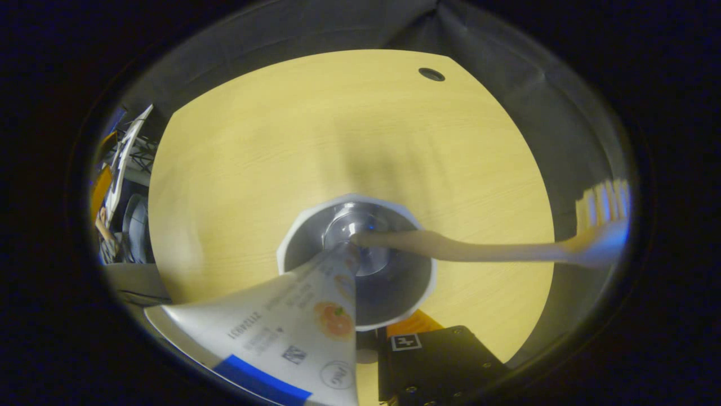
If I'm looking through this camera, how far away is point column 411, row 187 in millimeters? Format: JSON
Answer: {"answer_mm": 200}
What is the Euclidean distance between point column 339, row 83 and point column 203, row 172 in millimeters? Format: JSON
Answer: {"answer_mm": 244}
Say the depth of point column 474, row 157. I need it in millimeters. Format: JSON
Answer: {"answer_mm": 207}
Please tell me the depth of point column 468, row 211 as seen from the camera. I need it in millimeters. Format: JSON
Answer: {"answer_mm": 200}
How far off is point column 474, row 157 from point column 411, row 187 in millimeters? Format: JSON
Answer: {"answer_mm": 117}
